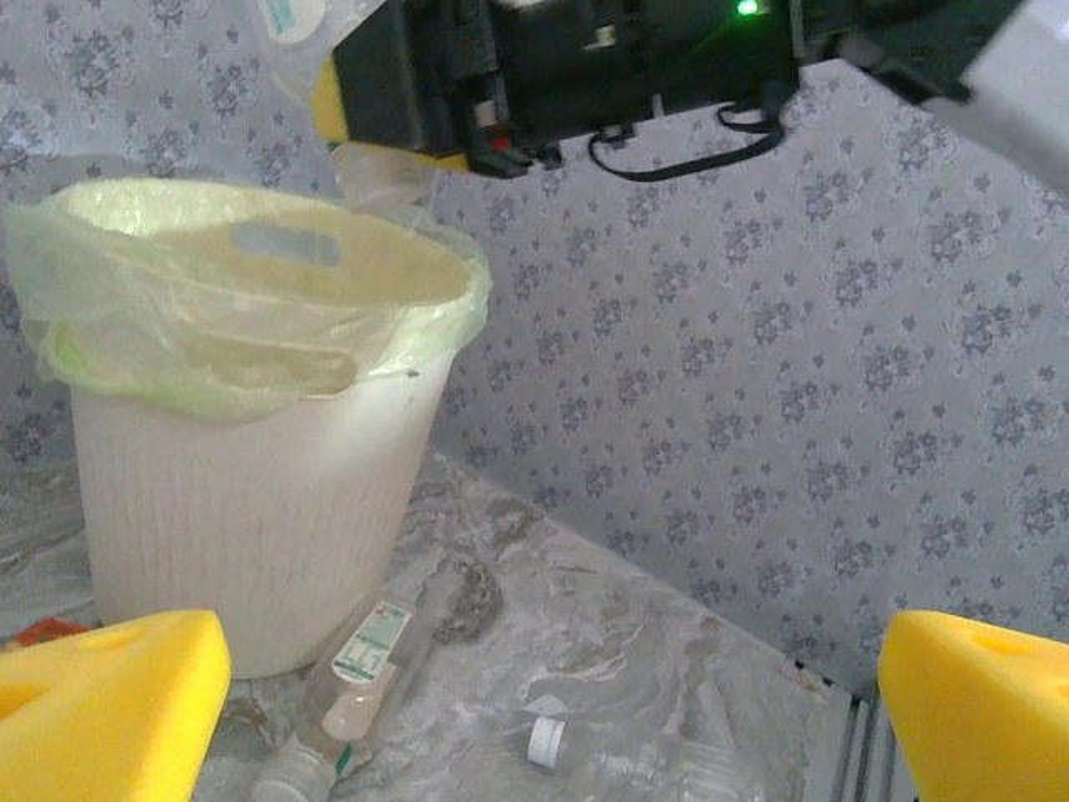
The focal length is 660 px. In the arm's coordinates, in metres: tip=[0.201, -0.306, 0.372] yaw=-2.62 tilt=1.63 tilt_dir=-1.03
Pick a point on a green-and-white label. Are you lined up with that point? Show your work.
Green-and-white label: at (364, 652)
Where the gripper would land if lowered vertically: below the picture
Error right in the picture ≈ -0.054 m
Error up in the picture ≈ 0.278 m
Picture right, in the arm's axes = (cos(yaw), sin(yaw)) = (cos(-2.62), sin(-2.62)) = (-0.867, -0.498)
Picture up, in the arm's axes = (-sin(yaw), cos(yaw)) = (0.498, -0.867)
Move = error right × picture right + error up × picture up = -0.054 × (-0.867, -0.498) + 0.278 × (0.498, -0.867) = (0.185, -0.214) m
Goal = tip + move = (0.201, -0.306) + (0.185, -0.214) = (0.386, -0.520) m
Distance to move = √(0.185² + (-0.214)²) = 0.283 m
Lined up (within 0.02 m)? 0.283 ≥ 0.02, so no
